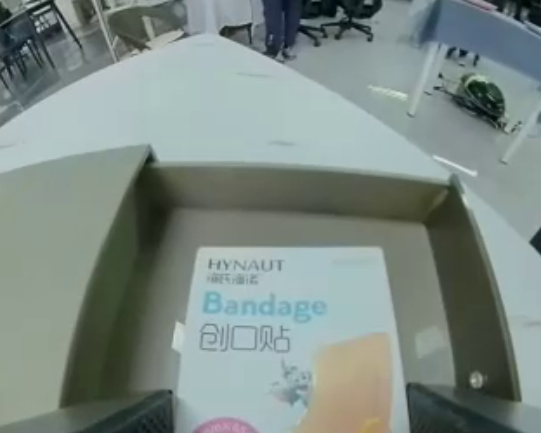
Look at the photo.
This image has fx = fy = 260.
Q: depth from camera for the surface at (344, 28)
Roughly is fine.
A: I'd say 2.8 m.
Q: How far away does the surface at (475, 134) sit from the point where this was shot? Roughly is fine.
A: That's 1.5 m.
Q: Estimate the depth separation of the surface at (335, 59) relative to the surface at (118, 130). Roughly is fine.
A: Estimated 2.1 m.
Q: Which one's nearer, the surface at (406, 63) or the surface at (283, 153)?
A: Should be the surface at (283, 153).
Q: How far from the camera would you say the surface at (501, 158) is? Roughly is fine.
A: Looks like 1.4 m.
